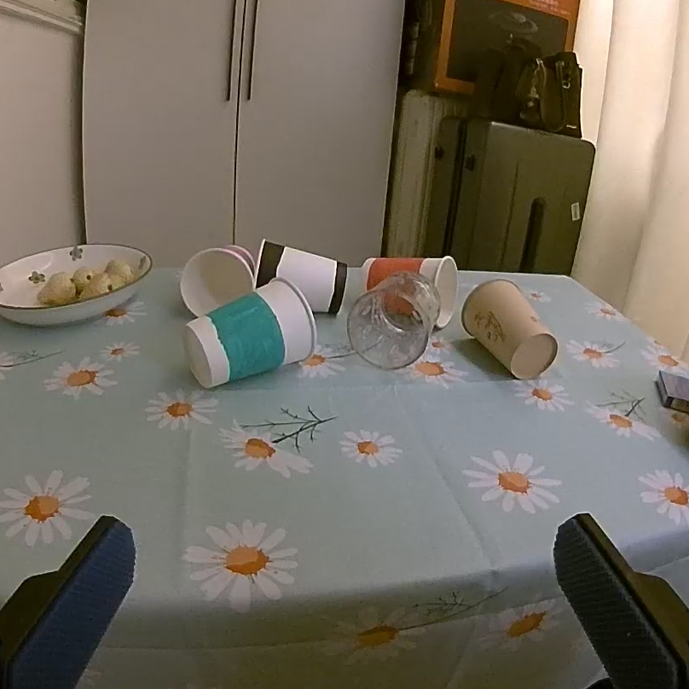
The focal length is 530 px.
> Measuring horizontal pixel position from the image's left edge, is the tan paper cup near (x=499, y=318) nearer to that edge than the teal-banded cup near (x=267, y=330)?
No.
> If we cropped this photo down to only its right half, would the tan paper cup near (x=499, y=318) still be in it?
Yes.
